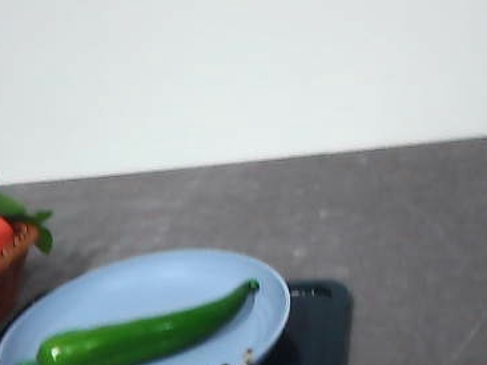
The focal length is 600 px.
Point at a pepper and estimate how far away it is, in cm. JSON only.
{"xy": [144, 335], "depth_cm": 39.6}
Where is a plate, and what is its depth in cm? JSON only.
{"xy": [120, 285], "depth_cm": 48.6}
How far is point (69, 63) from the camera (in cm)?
74.1
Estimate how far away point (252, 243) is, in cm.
55.6
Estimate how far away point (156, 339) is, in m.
0.40
